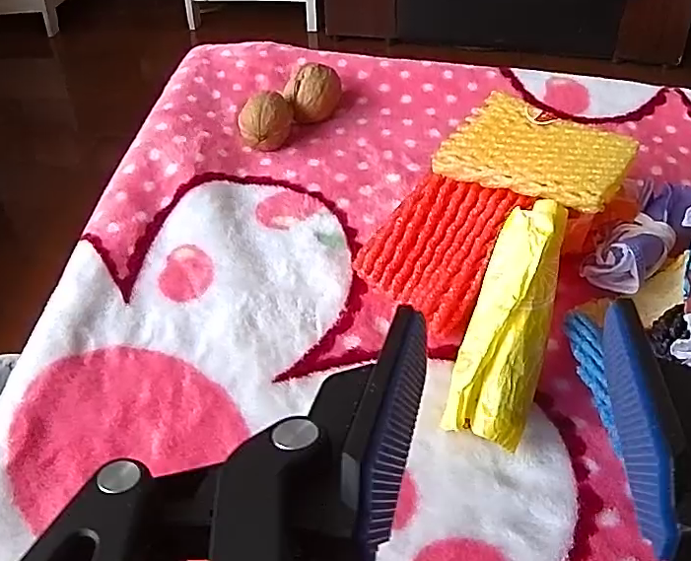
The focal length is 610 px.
From the look of it, the spot at <629, 74> is 124.5 centimeters from the camera.
In this photo, of the spot at <676, 78> and the yellow wrapper at <508, 333>, the one closer to the camera is the yellow wrapper at <508, 333>.
The spot at <224, 30> is farther from the camera than the spot at <617, 546> by 136.6 centimeters.
The estimated distance from the yellow wrapper at <508, 333> to the spot at <498, 253> is 3.4 centimeters.
Comparing how far the spot at <498, 253> and the spot at <30, 55> are from the camera, the nearer is the spot at <498, 253>.
From where the picture was taken, the spot at <316, 448> is about 8.3 centimeters away.
